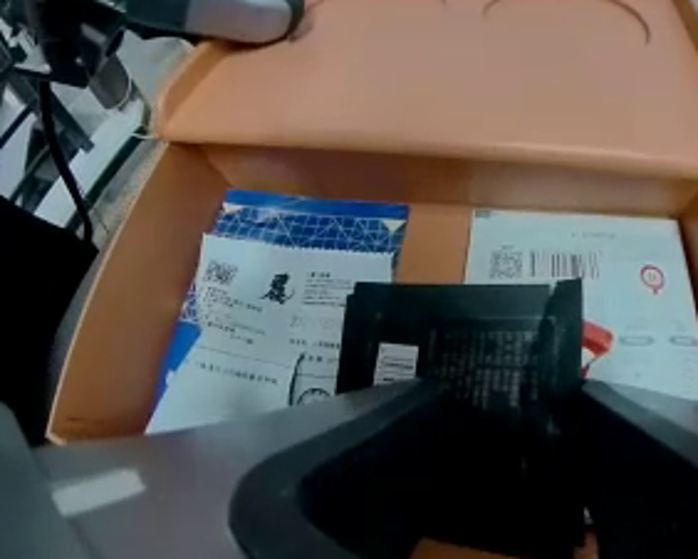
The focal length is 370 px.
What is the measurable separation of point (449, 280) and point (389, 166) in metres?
0.05

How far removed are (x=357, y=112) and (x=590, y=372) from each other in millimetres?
126

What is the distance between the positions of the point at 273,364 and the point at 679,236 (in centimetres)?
18.0

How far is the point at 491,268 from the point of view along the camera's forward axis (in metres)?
0.15

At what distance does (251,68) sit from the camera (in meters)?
0.17

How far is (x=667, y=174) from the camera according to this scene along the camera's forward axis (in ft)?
0.28

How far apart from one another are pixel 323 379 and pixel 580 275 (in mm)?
107

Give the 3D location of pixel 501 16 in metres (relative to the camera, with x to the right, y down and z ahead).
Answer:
(0.060, -0.121, 0.136)

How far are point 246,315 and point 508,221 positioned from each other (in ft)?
0.39

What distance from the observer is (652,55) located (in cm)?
9.8

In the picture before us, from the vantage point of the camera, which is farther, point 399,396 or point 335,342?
point 335,342

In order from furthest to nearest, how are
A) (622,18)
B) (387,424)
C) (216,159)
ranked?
(216,159) > (622,18) > (387,424)

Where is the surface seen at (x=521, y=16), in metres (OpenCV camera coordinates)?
(0.069, -0.121, 0.132)

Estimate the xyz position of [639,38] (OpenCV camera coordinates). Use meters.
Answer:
(0.117, -0.105, 0.105)

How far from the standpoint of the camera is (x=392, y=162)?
0.15m

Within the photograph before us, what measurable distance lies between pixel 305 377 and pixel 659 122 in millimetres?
159

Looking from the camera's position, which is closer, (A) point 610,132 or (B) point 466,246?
(A) point 610,132

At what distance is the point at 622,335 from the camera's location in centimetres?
11.2

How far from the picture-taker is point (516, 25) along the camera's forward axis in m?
0.13

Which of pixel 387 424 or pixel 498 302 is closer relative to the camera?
pixel 387 424

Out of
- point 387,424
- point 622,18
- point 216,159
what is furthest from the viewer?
point 216,159

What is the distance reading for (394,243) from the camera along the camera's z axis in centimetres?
16.9

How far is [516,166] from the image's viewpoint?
0.13 metres
